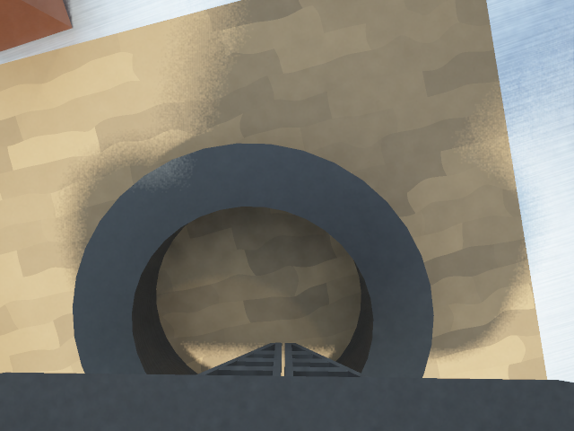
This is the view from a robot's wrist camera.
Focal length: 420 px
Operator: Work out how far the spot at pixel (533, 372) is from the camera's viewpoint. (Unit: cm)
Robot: About 15.9 centimetres.
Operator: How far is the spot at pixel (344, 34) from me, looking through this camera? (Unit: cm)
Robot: About 14.2 centimetres.
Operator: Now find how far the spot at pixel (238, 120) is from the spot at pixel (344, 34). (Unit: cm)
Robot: About 4.6 centimetres.
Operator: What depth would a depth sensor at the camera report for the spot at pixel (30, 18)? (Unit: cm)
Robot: About 12.8 centimetres.
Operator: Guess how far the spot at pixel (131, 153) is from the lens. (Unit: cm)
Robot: About 14.9 centimetres.
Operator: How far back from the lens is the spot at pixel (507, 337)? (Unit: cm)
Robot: About 15.7 centimetres.
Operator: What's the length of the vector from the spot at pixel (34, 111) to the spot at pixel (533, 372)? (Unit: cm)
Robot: About 20.5 centimetres.
